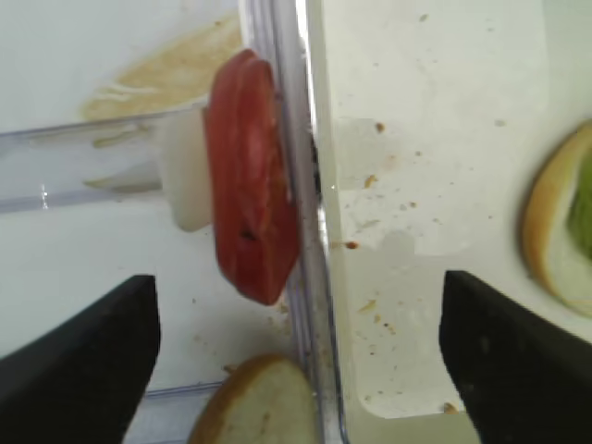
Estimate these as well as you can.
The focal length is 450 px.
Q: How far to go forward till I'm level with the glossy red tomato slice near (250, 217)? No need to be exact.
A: The along-axis distance from the fingertips to the glossy red tomato slice near (250, 217) works out to 3 centimetres.
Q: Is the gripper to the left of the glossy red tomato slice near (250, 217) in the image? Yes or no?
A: No.
